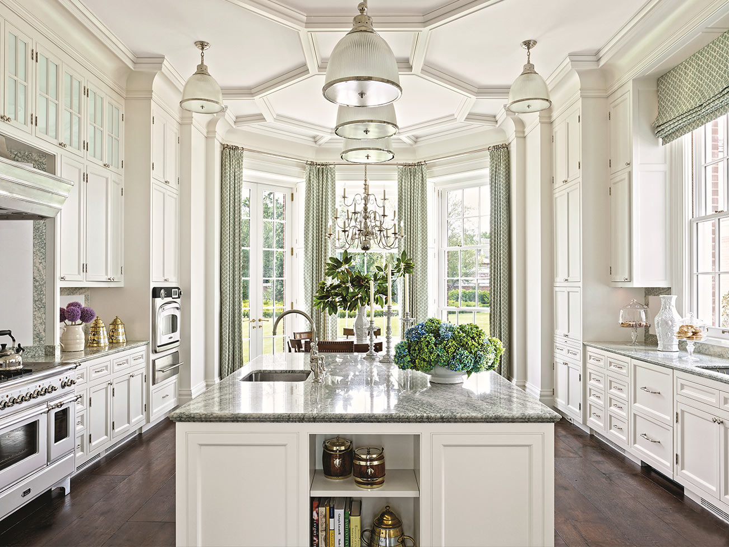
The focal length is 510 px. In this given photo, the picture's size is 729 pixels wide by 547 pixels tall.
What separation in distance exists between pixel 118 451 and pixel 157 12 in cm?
343

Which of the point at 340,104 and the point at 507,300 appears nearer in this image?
the point at 340,104

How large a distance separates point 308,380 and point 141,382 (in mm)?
2429

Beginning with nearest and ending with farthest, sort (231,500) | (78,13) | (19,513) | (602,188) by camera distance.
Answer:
(231,500) < (19,513) < (78,13) < (602,188)

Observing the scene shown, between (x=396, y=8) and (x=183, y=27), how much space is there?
1680 mm

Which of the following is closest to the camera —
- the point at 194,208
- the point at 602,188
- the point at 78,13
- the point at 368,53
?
the point at 368,53

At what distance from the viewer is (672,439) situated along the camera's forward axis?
3266 mm

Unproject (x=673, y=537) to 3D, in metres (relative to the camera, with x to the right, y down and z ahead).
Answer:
(1.63, 1.39, 2.68)

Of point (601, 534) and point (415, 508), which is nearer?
point (415, 508)

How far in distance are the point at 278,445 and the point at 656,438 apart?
109 inches

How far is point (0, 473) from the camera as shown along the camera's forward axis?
8.52 feet

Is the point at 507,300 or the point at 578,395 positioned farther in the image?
the point at 507,300

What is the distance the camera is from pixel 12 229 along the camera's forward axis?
3.37 meters

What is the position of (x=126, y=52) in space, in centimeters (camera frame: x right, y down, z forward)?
(-203, -188, 433)

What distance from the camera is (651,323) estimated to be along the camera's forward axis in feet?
14.3

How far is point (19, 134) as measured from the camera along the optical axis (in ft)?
10.7

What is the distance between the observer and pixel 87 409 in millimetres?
3570

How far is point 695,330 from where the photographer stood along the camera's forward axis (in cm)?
356

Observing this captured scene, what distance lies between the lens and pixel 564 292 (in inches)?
195

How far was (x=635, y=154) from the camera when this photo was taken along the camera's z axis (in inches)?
164

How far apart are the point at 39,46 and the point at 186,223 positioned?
222cm

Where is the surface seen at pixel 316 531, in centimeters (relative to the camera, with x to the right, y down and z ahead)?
(-19, 103, 204)

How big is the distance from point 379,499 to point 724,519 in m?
2.04
